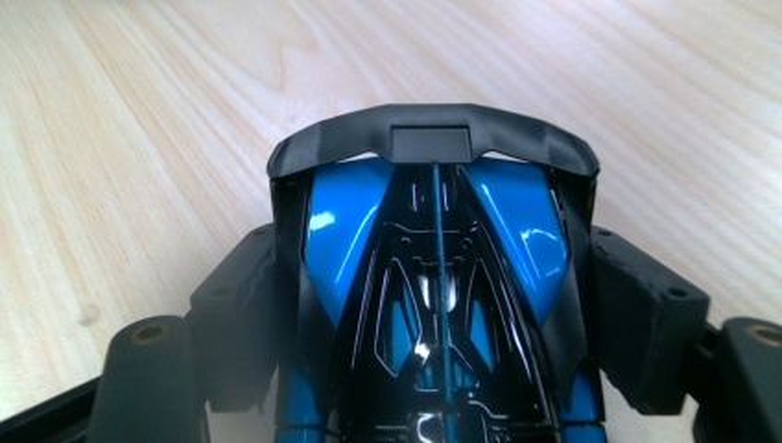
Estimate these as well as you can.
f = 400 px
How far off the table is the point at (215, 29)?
0 mm
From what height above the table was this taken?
111 mm
